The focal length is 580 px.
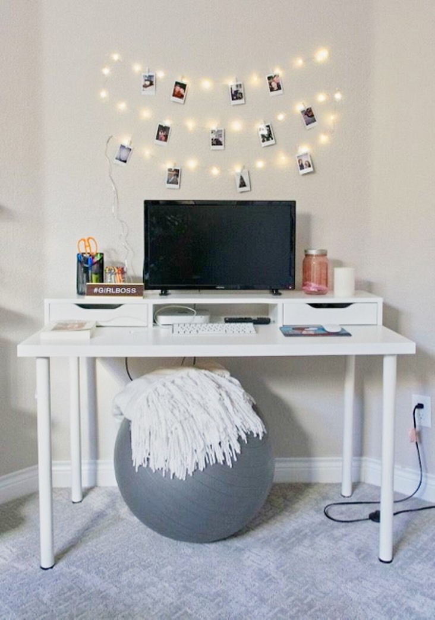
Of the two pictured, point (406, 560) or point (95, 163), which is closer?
point (406, 560)

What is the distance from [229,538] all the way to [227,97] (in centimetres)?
169

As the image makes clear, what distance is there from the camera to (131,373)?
2469 millimetres

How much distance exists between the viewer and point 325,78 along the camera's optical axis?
7.75 ft

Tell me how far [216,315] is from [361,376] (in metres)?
0.68

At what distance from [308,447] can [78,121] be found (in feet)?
5.48

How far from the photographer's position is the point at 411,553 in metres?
1.94

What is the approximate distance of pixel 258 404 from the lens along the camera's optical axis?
8.22 feet

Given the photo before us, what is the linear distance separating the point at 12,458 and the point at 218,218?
1.28m

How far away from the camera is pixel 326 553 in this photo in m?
1.94

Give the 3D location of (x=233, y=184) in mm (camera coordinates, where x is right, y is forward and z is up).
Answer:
(65, 2404, 517)

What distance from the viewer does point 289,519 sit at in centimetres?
216

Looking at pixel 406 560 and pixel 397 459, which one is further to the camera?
pixel 397 459

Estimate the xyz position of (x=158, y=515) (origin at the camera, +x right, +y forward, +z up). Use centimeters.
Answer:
(-18, 183, -65)

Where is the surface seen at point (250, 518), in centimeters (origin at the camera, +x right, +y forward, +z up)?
(11, 191, -68)

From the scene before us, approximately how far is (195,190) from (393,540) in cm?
152

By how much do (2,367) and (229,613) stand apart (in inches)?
51.1

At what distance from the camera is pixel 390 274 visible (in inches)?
94.0

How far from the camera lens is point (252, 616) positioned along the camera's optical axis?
63.4 inches

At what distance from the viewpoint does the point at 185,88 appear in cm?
235
